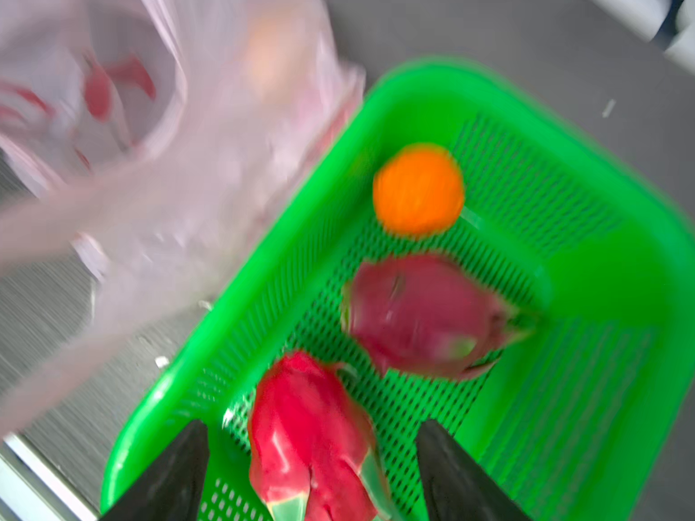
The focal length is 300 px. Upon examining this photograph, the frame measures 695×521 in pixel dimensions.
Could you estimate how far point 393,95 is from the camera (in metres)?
0.219

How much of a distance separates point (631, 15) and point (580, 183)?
0.958ft

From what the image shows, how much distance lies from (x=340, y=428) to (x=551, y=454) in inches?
6.14

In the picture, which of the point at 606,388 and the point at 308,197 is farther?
the point at 606,388

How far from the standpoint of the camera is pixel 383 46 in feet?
1.090

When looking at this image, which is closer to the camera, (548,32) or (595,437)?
(595,437)

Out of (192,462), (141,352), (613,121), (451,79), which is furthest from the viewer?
(613,121)

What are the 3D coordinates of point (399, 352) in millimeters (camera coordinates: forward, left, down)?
(206, -33, 58)

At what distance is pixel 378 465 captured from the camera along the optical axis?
205 millimetres

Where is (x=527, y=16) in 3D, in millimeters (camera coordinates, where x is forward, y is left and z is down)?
(359, -200, -255)

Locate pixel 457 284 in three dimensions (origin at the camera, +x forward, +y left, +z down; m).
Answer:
(0.220, -0.076, 0.016)

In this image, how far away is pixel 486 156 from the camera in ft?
0.853

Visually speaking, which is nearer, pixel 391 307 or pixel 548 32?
pixel 391 307

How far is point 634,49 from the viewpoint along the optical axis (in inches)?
14.52

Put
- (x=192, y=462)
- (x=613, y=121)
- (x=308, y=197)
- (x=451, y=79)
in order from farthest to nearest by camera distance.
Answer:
1. (x=613, y=121)
2. (x=451, y=79)
3. (x=308, y=197)
4. (x=192, y=462)

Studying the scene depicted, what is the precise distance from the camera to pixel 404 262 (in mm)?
229

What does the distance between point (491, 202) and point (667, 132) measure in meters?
0.232

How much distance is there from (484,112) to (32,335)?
0.427 metres

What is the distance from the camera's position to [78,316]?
26.0cm

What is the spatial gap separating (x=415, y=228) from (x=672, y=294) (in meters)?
0.174

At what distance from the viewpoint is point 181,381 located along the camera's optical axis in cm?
17.3

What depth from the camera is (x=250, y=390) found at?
10.22 inches

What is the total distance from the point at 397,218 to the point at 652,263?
181 millimetres
